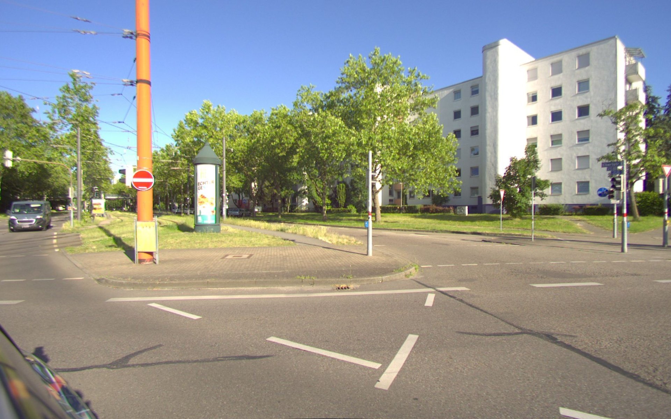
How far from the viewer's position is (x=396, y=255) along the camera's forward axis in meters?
11.9

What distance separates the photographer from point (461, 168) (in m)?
49.8

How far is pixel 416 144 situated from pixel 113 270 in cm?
2691

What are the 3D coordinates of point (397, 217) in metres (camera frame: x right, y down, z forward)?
(8.57, 1.09, 44.38)

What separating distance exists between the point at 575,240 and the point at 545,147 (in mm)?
27026

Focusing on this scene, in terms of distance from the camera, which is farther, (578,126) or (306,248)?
(578,126)

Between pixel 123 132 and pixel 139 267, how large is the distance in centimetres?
1541

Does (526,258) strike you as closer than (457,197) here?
Yes

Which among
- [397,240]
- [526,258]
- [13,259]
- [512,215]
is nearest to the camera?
[526,258]

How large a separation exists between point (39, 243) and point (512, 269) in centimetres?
2159

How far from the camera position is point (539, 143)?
42.1m

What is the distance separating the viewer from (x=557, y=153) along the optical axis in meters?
40.6

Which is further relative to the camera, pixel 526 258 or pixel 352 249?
pixel 352 249

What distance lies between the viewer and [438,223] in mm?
35529

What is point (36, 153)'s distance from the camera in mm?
54111

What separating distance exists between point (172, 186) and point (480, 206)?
199 feet

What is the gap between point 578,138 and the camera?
3905 centimetres

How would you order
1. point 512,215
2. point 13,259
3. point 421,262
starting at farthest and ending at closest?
point 512,215 > point 13,259 > point 421,262

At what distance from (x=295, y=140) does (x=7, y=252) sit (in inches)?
1057

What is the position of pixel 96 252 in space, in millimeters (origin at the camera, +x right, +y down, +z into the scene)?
(-8807, 1625, 13128)

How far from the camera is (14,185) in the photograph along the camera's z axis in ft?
237

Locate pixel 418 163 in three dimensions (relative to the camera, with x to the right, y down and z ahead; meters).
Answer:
(7.55, -3.74, 30.02)

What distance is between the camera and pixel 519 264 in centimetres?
960
